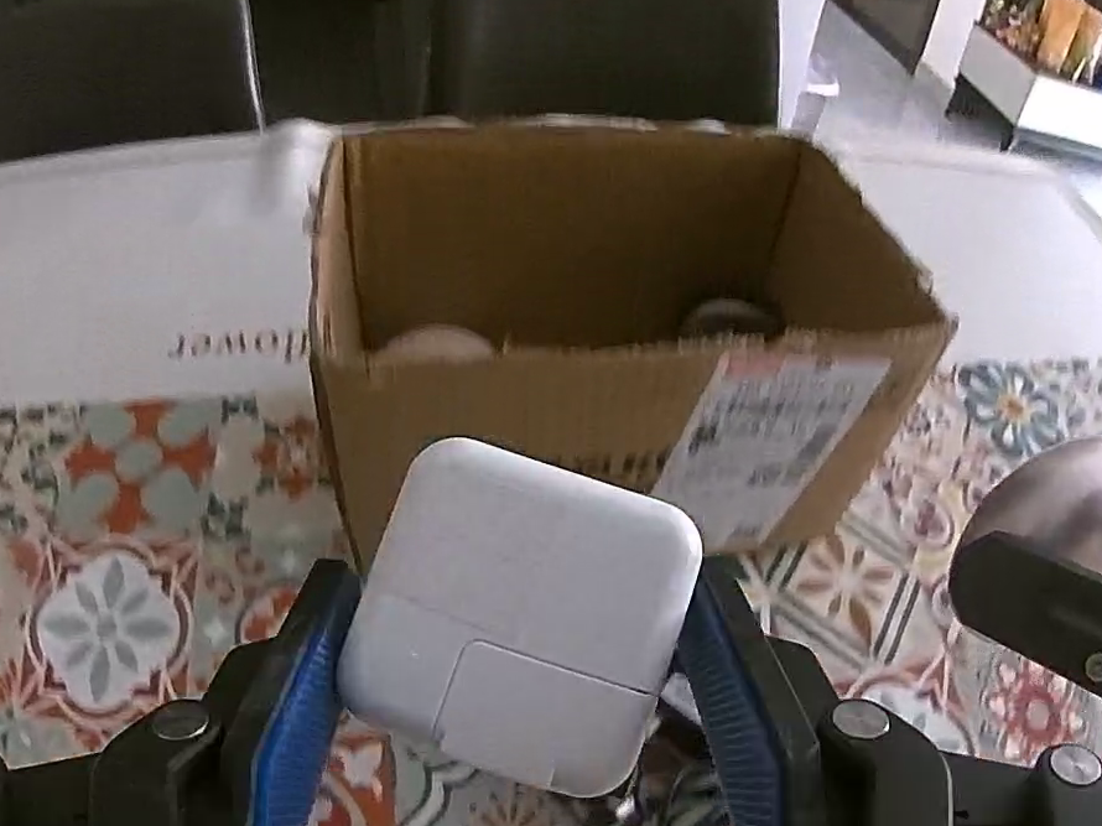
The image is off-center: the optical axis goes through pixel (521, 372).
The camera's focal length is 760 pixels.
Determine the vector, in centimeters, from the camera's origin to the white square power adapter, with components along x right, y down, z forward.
(0.1, 2.8, 10.0)
